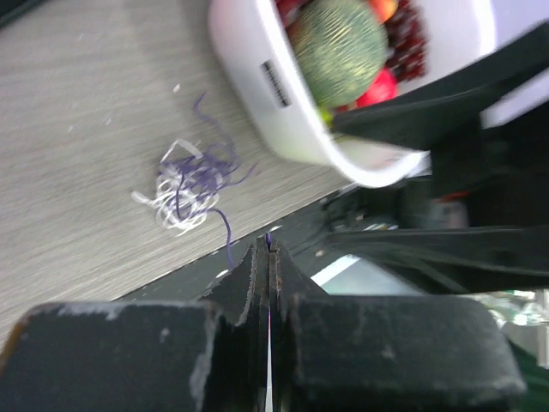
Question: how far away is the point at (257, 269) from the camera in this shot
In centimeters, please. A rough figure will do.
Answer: 11 centimeters

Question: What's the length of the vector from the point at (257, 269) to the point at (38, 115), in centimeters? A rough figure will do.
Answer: 30 centimeters

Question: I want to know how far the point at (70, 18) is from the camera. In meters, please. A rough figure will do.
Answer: 0.30 meters

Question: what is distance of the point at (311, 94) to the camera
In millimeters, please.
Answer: 388 millimeters

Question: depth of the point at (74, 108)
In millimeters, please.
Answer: 312 millimeters

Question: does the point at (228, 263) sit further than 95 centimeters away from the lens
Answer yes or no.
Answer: no

